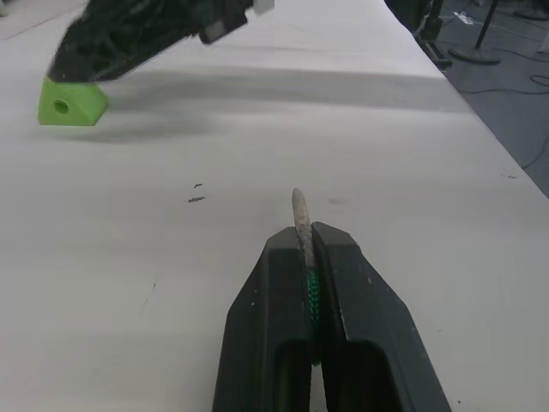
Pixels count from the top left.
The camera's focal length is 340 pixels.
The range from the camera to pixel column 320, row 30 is 368 mm.
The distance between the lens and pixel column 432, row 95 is 246 mm.
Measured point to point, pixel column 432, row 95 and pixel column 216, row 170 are 175 mm apart.
